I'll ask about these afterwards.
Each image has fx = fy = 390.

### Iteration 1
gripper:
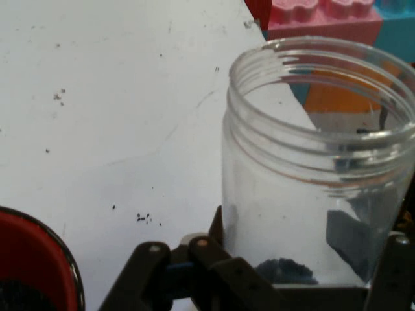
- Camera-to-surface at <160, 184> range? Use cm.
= 32.3
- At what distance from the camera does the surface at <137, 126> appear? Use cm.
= 36.7

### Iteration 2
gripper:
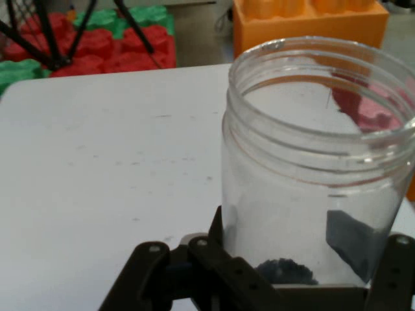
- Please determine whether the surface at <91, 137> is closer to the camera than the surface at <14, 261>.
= nope

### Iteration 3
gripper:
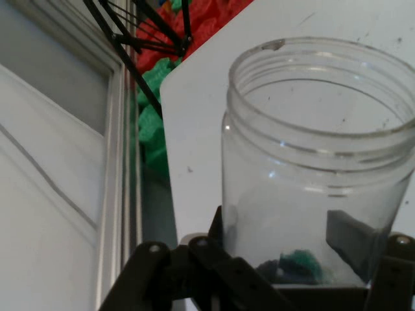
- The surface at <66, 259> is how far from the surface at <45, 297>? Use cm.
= 7.4

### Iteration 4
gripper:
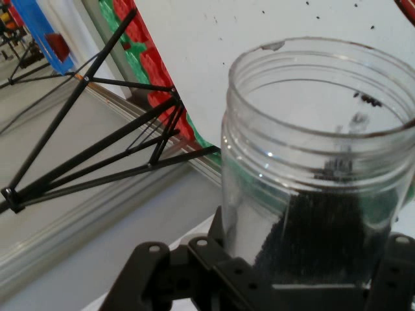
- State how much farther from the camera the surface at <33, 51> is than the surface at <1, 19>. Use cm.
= 72.1
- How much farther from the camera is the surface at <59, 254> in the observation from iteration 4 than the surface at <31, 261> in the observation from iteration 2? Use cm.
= 54.5
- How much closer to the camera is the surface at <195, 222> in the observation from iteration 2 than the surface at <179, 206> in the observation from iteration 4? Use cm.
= 54.0
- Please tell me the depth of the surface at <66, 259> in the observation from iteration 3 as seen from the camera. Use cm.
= 62.7
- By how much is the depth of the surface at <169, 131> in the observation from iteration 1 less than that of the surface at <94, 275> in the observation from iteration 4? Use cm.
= 55.6
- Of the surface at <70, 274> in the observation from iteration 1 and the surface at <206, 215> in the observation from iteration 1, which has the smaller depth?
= surface at <70, 274> in the observation from iteration 1
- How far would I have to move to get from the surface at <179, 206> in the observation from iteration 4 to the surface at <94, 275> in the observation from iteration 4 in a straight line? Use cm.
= 26.2
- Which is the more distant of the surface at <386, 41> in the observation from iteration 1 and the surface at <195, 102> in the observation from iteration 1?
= surface at <386, 41> in the observation from iteration 1
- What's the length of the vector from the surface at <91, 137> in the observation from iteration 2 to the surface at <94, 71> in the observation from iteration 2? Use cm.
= 33.9
